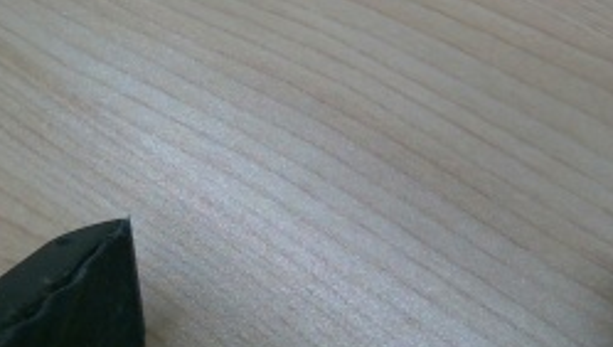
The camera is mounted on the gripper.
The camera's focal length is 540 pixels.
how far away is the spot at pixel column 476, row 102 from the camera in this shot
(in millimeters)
Approximately 117 millimeters
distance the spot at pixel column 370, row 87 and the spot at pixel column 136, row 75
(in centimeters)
Approximately 5.4 centimeters
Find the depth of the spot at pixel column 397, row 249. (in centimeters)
Approximately 10.1 centimeters
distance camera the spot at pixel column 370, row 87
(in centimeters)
Approximately 12.2 centimeters
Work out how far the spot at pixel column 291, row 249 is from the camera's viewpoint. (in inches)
Approximately 4.0 inches
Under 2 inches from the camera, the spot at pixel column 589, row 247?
No
